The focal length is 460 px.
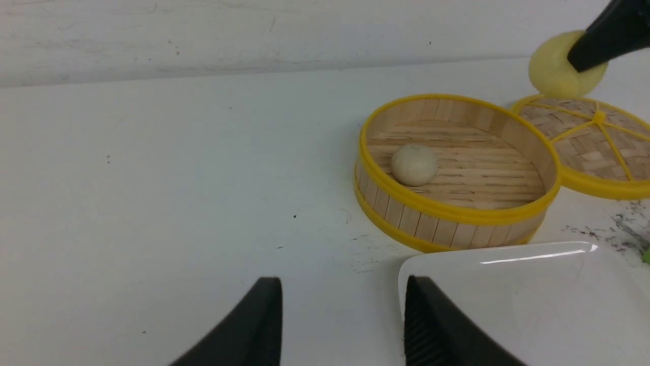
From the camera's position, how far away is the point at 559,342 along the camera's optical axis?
41.2 cm

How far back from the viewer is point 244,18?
69.2 centimetres

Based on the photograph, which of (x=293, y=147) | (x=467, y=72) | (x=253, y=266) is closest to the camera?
(x=253, y=266)

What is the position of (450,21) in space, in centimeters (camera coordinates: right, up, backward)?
(20.5, 27.9, -77.0)

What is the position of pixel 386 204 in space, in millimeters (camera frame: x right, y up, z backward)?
(62, -16, -482)

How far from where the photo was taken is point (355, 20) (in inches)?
28.81

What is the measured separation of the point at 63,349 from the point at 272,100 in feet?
1.391

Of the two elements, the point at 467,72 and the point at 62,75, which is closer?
the point at 62,75

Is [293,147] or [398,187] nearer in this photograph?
[398,187]

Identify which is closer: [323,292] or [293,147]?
[323,292]

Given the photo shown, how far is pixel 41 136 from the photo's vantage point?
0.587 metres

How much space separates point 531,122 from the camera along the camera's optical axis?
644 millimetres

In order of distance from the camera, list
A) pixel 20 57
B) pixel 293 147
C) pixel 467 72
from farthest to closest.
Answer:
pixel 467 72
pixel 20 57
pixel 293 147

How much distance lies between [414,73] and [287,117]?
0.252 meters

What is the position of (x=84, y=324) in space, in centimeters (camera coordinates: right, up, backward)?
(-21.1, -11.8, -40.0)

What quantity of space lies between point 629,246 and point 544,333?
0.599 feet

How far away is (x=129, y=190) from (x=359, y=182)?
0.263m

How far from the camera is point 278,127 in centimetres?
63.5

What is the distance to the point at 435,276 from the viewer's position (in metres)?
0.449

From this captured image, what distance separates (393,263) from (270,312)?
386 millimetres

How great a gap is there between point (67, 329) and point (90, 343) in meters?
0.027

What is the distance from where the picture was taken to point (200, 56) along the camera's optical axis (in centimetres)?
71.8

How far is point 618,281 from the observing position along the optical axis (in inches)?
18.00
